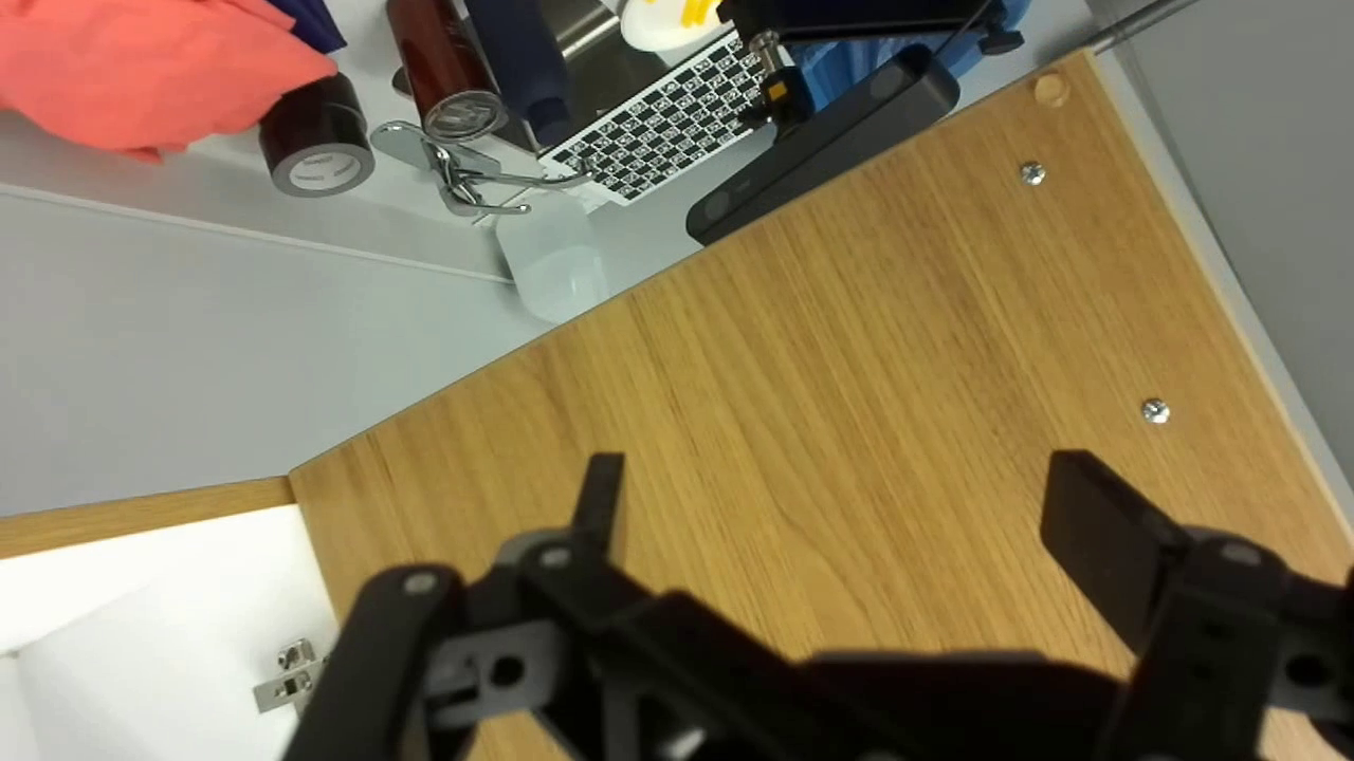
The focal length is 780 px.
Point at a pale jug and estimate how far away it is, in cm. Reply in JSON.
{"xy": [552, 254], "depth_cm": 139.1}
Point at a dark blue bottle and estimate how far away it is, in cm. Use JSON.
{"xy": [524, 63], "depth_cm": 94.8}
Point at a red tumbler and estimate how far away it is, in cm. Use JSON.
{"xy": [450, 75], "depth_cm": 94.7}
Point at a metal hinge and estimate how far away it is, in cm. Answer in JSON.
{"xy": [287, 681], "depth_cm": 43.1}
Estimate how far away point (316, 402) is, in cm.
96.5
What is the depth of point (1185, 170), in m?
1.238
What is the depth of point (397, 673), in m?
0.091
